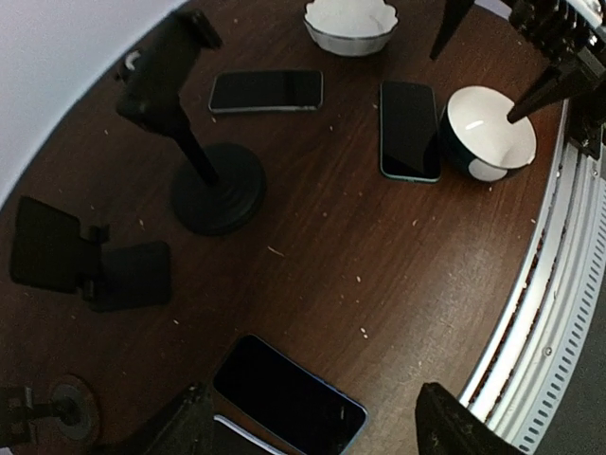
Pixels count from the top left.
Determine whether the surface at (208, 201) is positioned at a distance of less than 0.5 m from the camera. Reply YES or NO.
YES.
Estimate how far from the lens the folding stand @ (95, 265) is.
0.244 m.
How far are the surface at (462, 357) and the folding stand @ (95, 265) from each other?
0.365 m.
